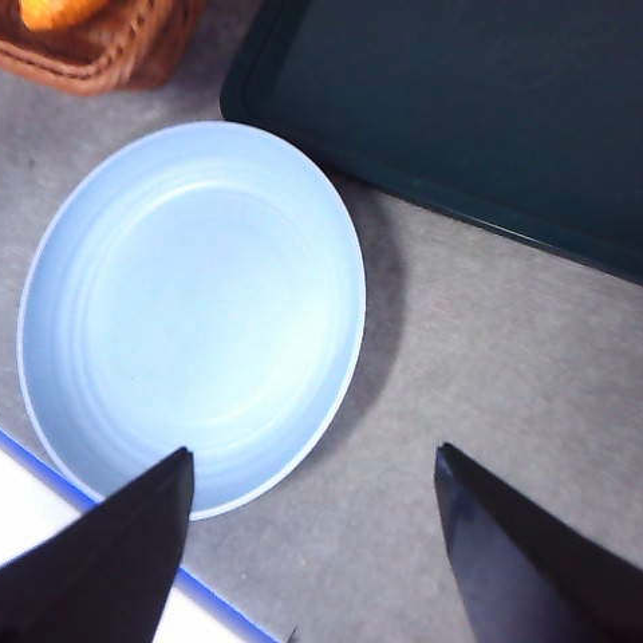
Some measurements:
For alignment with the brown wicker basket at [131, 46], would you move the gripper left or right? left
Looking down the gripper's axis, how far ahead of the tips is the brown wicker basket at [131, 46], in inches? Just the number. 8.7
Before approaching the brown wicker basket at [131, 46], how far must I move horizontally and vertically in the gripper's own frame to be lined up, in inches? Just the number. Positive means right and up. -3.5, 3.5
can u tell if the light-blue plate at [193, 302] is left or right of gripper left
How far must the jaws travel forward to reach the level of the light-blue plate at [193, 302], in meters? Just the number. 0.204
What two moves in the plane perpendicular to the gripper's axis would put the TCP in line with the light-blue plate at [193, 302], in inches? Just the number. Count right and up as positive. -2.6, -1.5
